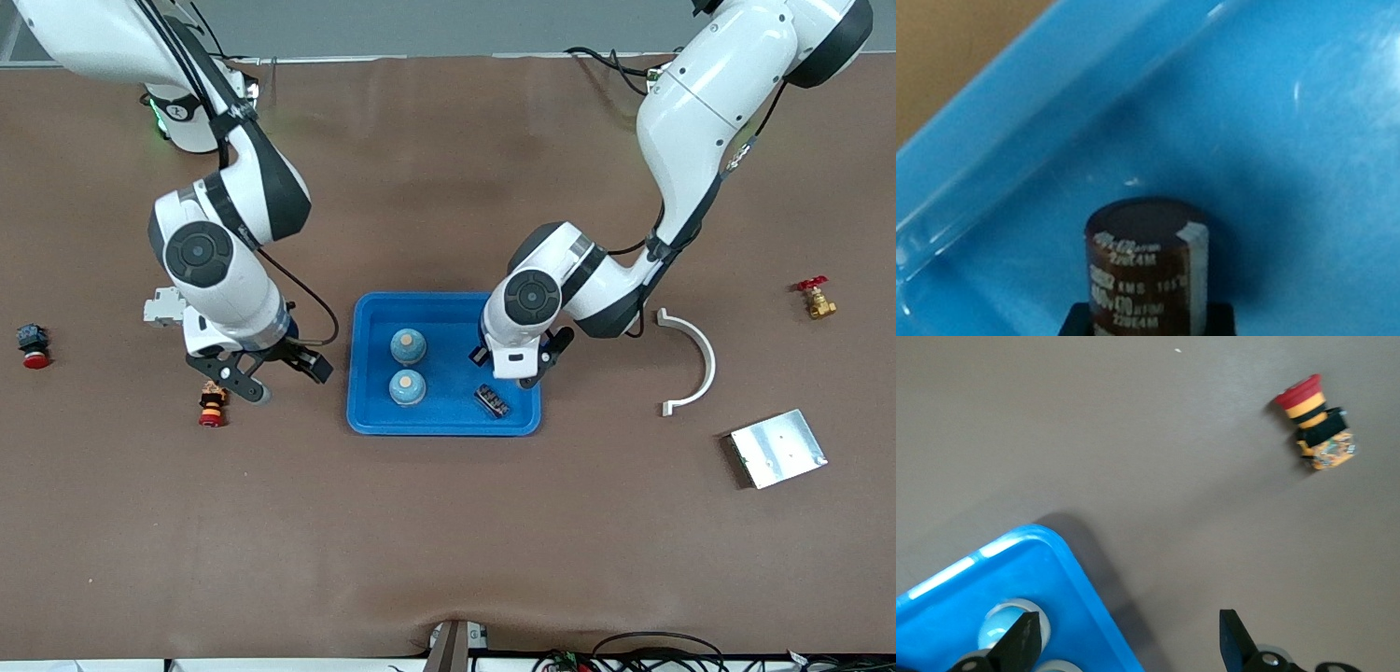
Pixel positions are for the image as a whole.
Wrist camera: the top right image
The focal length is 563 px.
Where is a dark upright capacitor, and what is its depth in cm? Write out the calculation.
Pixel: (1141, 303)
Edges: (1091, 306), (1206, 306)
Size in pixels = 1206 - 1091 = 115 px
Physical size: about 2.8 cm
Distance from the camera = focal length * physical size / size in pixels = 563 * 2.8 / 115 = 13.7 cm
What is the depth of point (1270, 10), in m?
0.13
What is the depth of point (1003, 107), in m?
0.11
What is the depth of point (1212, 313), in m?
0.15
